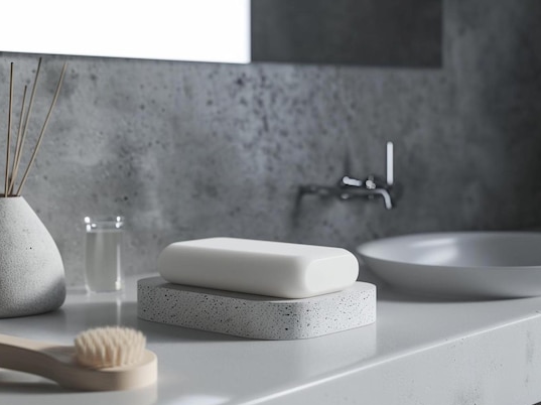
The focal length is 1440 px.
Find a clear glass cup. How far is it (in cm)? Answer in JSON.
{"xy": [104, 253], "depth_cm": 95.0}
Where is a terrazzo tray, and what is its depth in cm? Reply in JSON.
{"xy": [256, 309], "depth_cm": 80.7}
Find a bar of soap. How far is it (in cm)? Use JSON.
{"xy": [258, 266], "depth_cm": 81.9}
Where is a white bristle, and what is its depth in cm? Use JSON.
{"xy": [109, 347], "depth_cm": 70.1}
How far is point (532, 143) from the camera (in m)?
1.385
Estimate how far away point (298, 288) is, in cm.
80.7
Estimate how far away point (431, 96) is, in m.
1.255
